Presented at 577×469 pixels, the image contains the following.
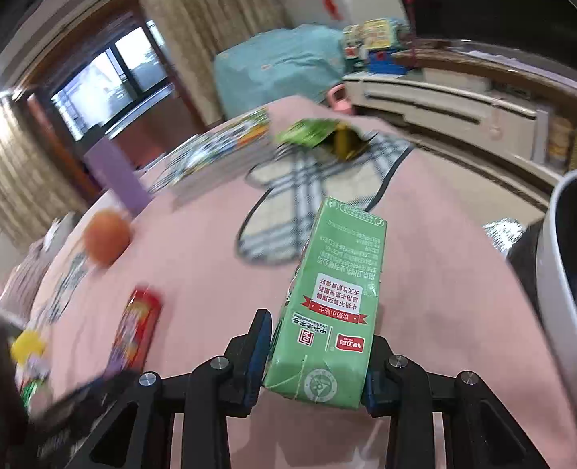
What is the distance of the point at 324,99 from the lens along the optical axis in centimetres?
141.2

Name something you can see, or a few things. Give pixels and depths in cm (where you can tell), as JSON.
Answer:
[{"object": "white trash bin", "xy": [574, 298]}, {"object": "can", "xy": [136, 330], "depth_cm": 16.1}, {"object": "green drink carton", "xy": [333, 298], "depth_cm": 8.5}, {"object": "TV cabinet", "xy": [441, 97], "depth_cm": 78.4}]

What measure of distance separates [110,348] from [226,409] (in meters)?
0.226

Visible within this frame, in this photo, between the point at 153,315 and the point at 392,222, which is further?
the point at 153,315

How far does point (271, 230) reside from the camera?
20.6cm

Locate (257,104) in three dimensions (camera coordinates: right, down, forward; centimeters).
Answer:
(-22.0, -87.4, 148.8)

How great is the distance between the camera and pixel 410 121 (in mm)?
1068

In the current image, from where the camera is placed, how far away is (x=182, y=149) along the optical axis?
56.7cm

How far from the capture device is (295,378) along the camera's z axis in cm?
6.9

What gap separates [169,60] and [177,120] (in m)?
1.526

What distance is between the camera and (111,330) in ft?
0.691

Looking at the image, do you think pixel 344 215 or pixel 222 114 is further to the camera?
pixel 222 114

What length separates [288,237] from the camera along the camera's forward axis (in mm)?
191

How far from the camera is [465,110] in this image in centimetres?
71.3

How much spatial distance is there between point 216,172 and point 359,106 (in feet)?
4.670

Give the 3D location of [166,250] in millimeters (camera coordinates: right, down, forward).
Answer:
(-143, 17, 264)

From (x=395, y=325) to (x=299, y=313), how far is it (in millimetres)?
62

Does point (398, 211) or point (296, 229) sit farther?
point (296, 229)
